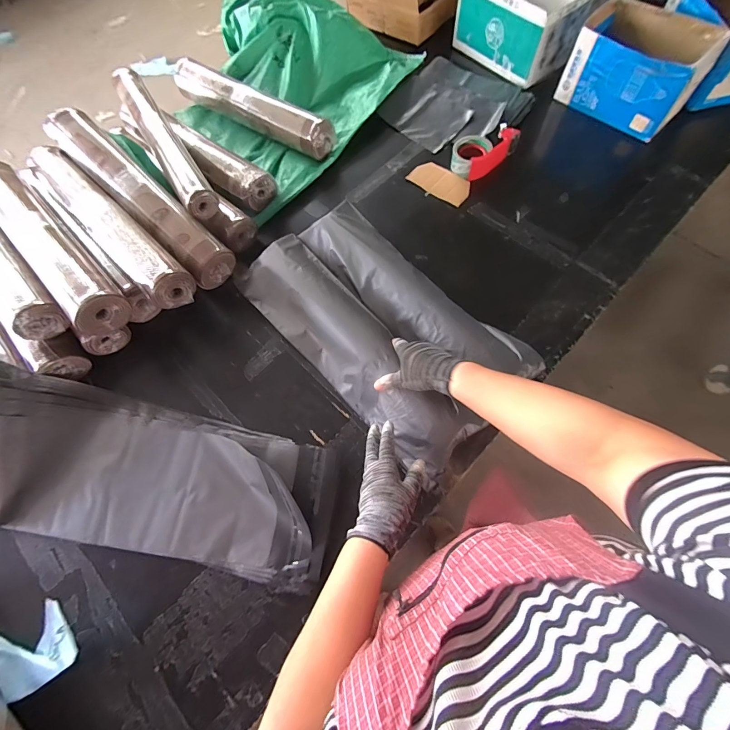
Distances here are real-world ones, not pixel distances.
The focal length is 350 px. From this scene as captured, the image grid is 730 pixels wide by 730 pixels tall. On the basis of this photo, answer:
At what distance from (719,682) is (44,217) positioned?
3.581 feet

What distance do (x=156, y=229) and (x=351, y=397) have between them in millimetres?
550

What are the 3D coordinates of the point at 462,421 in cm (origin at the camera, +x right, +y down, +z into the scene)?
(15.8, 9.1, 57.2)

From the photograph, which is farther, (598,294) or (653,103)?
(653,103)

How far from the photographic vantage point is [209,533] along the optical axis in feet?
1.948

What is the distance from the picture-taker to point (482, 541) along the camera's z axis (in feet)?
1.091

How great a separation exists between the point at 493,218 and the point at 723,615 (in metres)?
0.823

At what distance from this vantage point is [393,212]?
877 millimetres

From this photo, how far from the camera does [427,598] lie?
0.329 m

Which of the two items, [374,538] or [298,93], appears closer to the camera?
[374,538]

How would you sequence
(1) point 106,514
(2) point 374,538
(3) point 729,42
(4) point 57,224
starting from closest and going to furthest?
(2) point 374,538, (1) point 106,514, (4) point 57,224, (3) point 729,42

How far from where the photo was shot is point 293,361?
2.370 feet

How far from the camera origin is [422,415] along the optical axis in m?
0.579

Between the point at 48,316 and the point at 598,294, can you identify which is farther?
the point at 598,294

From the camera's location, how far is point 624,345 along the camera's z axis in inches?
68.10

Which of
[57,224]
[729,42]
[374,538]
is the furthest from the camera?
[729,42]

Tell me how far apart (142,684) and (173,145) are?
40.24 inches

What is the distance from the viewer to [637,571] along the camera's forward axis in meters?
0.234

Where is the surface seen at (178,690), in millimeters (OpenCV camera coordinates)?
(-280, 488, 528)

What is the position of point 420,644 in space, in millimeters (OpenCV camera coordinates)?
(45, 227, 287)

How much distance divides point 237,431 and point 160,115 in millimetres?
781

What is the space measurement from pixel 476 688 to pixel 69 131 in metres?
1.185

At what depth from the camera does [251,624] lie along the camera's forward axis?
55.5 centimetres
